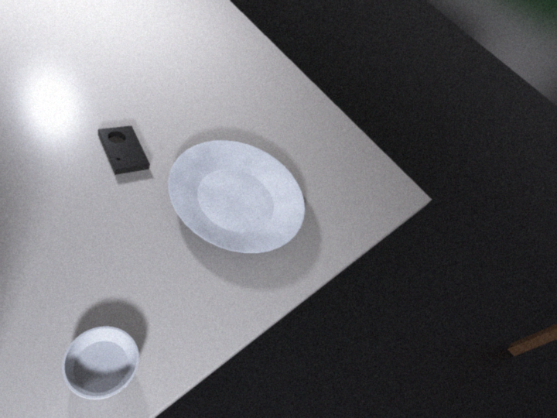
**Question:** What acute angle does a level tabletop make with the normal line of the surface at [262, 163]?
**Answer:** ~63°.

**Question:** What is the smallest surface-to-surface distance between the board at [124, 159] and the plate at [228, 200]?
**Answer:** ~3.7 cm.

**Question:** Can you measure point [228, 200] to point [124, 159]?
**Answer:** ~17.7 cm.

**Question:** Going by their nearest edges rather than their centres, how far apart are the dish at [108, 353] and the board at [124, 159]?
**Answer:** ~25.4 cm.

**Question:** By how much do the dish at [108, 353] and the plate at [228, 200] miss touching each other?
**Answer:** ~16.9 cm.

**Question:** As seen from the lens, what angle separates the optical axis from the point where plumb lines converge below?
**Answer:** ~42°.

